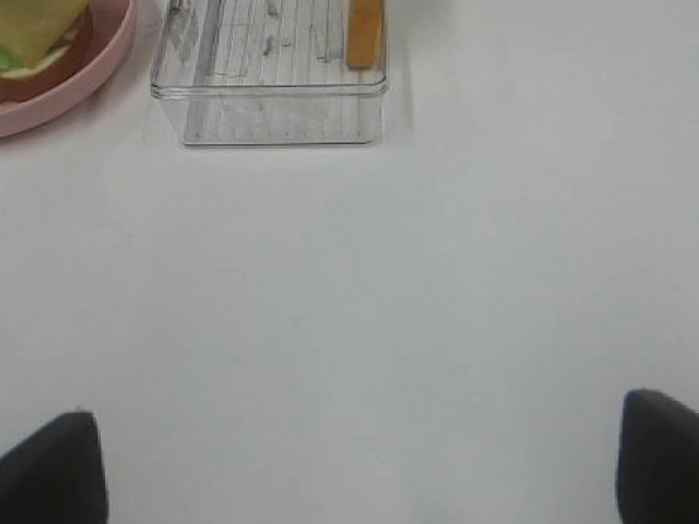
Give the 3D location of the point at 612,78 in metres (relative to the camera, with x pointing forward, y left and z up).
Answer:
(0.477, -0.166, 0.116)

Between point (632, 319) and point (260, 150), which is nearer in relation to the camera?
point (632, 319)

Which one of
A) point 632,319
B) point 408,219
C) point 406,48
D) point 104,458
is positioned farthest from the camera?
point 406,48

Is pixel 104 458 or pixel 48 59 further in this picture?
pixel 48 59

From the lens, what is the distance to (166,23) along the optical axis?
44.3 cm

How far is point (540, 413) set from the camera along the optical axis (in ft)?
1.144

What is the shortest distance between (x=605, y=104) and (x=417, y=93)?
4.54 inches

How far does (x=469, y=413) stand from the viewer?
1.148 ft

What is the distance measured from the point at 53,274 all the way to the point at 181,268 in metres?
0.068

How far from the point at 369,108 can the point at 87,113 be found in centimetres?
18.1

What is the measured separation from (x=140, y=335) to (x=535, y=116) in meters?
0.266

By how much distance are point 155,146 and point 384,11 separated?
0.160 meters

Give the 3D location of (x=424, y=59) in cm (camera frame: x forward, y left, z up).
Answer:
(49.4, -4.9, 13.3)

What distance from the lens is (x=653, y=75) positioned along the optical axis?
0.478 m

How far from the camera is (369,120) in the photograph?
1.434 feet

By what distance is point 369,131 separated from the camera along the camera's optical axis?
44.5 cm

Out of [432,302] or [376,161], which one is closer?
[432,302]

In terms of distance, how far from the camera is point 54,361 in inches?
14.65

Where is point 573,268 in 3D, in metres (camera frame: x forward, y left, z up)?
(0.395, -0.117, -0.003)

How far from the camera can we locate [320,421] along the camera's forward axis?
0.350m

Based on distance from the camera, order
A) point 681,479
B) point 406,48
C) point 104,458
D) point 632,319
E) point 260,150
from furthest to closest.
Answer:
point 406,48 → point 260,150 → point 632,319 → point 104,458 → point 681,479

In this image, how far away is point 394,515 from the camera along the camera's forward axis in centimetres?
32.4

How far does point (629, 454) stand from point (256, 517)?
0.239 m
